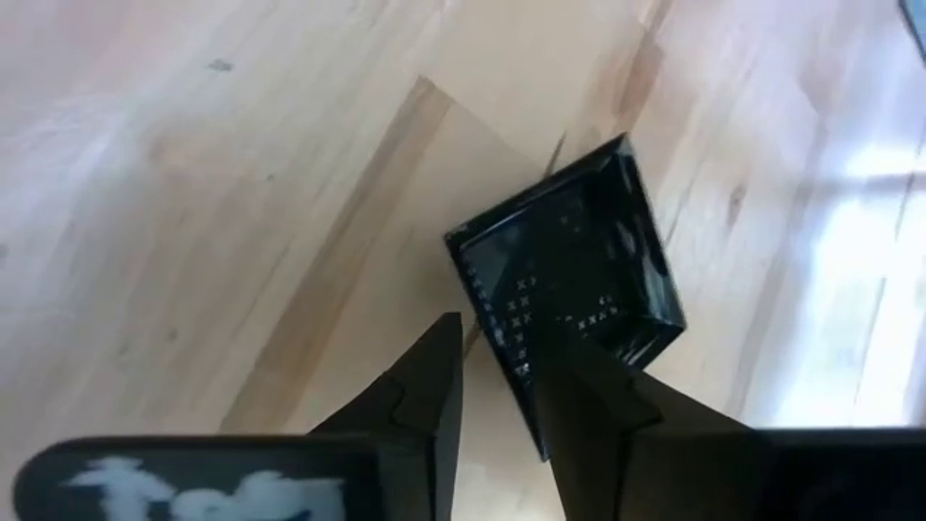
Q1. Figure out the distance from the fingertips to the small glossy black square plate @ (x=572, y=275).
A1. 35 millimeters

